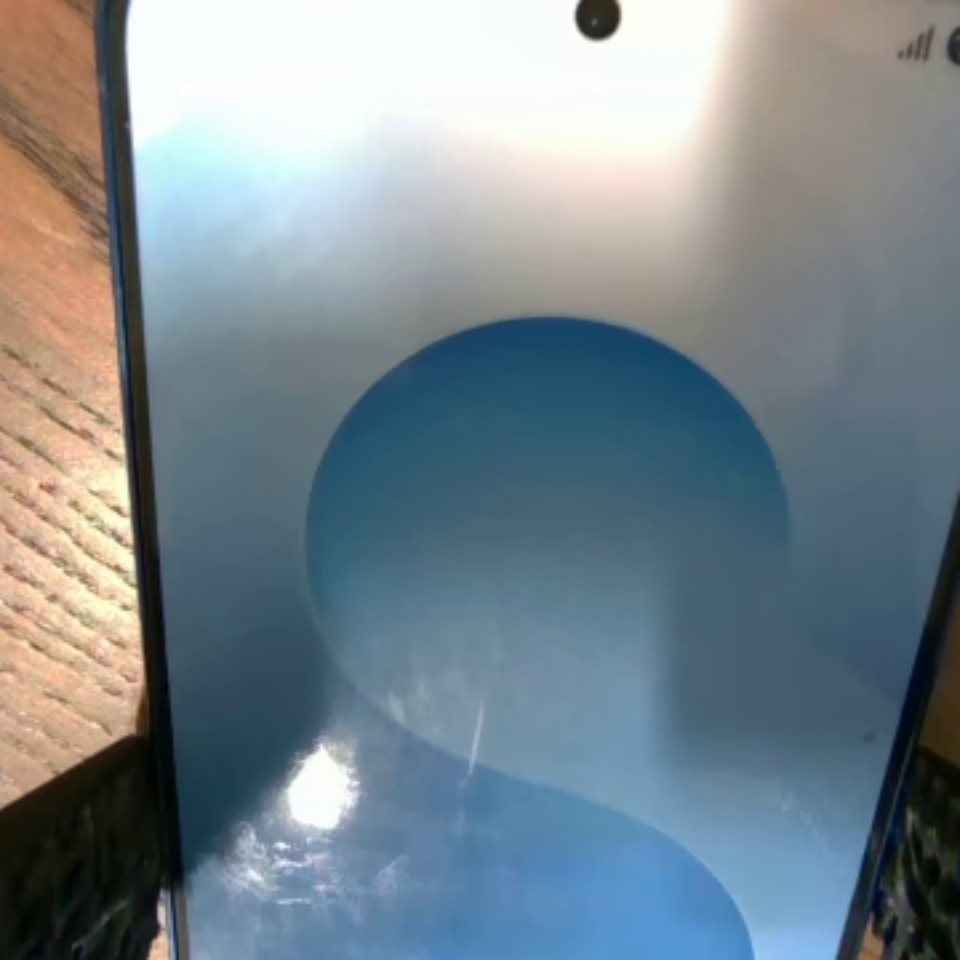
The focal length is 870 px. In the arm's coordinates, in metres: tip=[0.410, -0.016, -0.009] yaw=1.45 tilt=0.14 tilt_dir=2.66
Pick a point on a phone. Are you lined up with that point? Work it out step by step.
Phone: pixel (577, 262)
Where the gripper would land: (517, 787)
Gap right in the image ≈ 0.005 m
Gap up in the image ≈ 0.057 m
Image right, in the arm's axes = (cos(yaw), sin(yaw)) = (cos(1.45), sin(1.45)) = (0.121, 0.993)
Image up, in the arm's axes = (-sin(yaw), cos(yaw)) = (-0.993, 0.121)
Move = gap right × image right + gap up × image up = 0.005 × (0.121, 0.993) + 0.057 × (-0.993, 0.121) = (-0.056, 0.012) m
Goal = tip + move = (0.410, -0.016) + (-0.056, 0.012) = (0.354, -0.004) m
Length of the move = √((-0.056)² + 0.012²) = 0.057 m
Lined up (within 0.02 m)? 0.057 ≥ 0.02, so no
